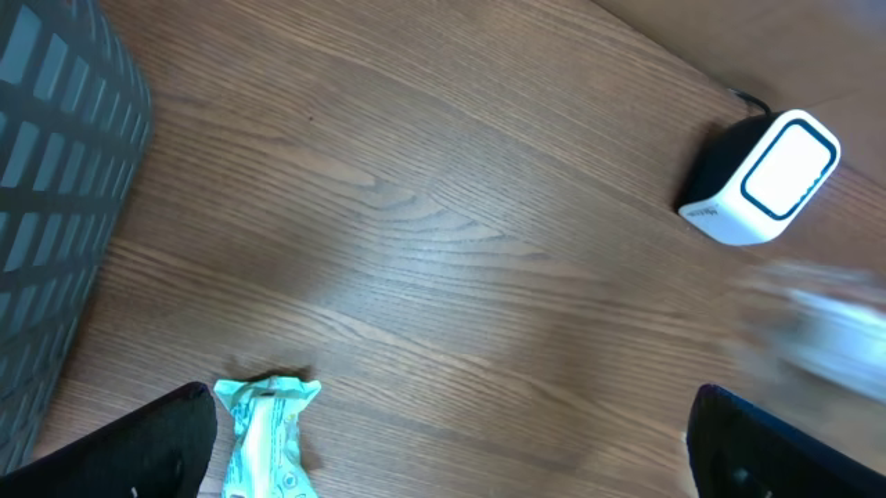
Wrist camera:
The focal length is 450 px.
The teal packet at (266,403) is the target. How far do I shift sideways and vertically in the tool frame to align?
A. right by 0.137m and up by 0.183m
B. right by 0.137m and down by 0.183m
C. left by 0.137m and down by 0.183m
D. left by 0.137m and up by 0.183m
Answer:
C
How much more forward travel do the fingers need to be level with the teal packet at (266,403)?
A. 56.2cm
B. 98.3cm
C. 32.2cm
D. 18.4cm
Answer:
D
